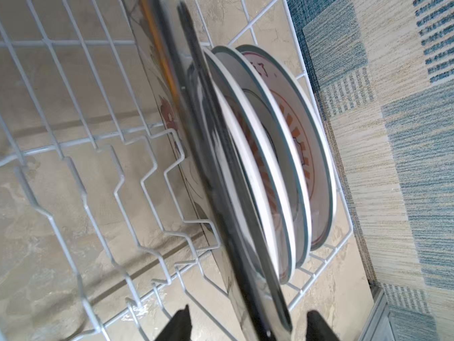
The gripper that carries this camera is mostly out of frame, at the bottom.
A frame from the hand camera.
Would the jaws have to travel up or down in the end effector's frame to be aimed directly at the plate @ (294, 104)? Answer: up
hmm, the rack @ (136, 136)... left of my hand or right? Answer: left
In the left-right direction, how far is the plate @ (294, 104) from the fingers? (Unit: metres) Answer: 0.031 m right
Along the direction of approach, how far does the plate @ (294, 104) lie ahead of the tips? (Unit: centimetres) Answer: approximately 10.4 cm
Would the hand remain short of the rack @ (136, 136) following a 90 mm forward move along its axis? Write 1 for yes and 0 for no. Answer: 1
